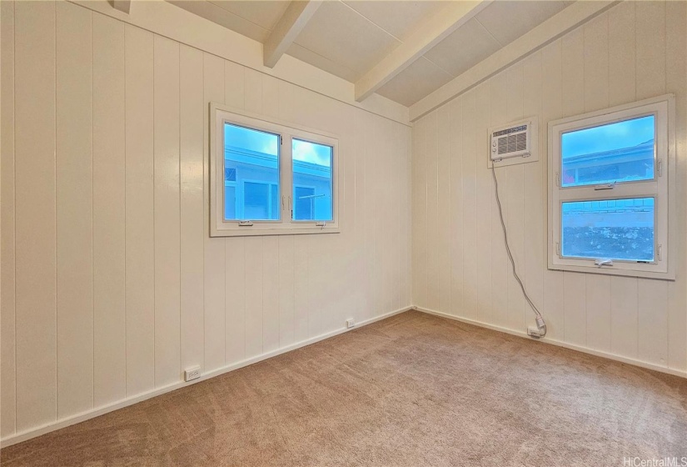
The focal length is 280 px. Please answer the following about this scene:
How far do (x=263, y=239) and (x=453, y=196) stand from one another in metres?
2.44

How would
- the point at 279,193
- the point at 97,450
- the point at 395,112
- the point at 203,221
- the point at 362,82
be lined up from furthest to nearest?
the point at 395,112
the point at 362,82
the point at 279,193
the point at 203,221
the point at 97,450

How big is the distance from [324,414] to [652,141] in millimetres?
3284

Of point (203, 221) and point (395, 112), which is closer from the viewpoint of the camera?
point (203, 221)

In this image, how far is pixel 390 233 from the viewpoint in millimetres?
3764

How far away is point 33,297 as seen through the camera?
160cm

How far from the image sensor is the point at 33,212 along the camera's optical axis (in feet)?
5.23

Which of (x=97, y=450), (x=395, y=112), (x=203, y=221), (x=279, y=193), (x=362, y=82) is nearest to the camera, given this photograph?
(x=97, y=450)

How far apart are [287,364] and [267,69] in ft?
8.53

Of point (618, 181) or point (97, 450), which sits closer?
point (97, 450)

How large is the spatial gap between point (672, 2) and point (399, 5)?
83.2 inches

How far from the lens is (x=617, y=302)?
247 centimetres

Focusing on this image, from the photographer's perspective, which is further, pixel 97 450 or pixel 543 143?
pixel 543 143

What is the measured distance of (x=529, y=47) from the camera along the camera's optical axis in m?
2.81

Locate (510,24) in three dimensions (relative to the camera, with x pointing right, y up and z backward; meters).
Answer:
(1.59, 1.98, -2.67)

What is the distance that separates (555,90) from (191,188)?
3491 millimetres

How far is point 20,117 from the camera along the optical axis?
1.56 metres

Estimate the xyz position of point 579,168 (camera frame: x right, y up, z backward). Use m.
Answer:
(2.22, 0.62, -2.65)

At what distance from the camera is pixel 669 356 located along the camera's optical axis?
223cm

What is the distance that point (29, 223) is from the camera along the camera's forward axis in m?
1.58

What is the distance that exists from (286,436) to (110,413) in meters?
1.18

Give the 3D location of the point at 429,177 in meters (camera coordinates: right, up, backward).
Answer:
(1.18, 0.77, -3.86)

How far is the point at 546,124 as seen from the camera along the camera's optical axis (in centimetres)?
284
